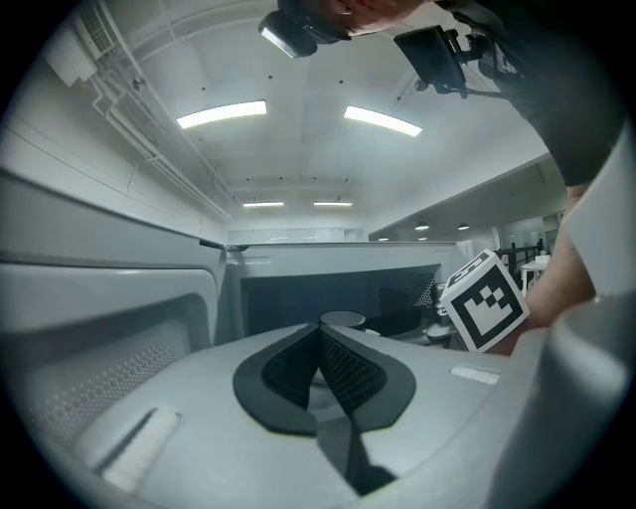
Query: Length of the straight line joining the surface at (x=393, y=210) and the surface at (x=365, y=226)? In meters, please. Format: JSON
Result: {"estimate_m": 1.73}
Query: In terms of distance from the camera, does the surface at (x=263, y=138) exceed the surface at (x=393, y=210)? Format: JSON
Result: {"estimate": false}
Query: depth from camera for the surface at (x=381, y=185)
In meters, please. Format: JSON
Result: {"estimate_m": 4.94}
Query: Estimate how far from the lens the surface at (x=365, y=226) is. In meters, please. Format: JSON
Result: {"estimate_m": 6.32}
